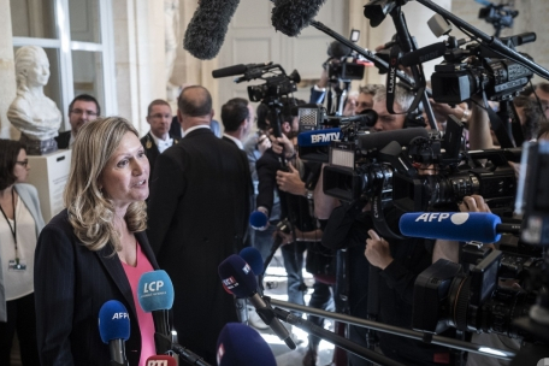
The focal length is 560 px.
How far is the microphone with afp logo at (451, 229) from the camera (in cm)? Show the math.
Edge pixels: (399, 221), (520, 231)
Real span ≈ 23.3 cm
Span in pixels = √((520 − 399)² + (231 − 221)²) = 121 px
Distance = focal length × real span / span in pixels = 560 × 23.3 / 121 = 107.8 cm
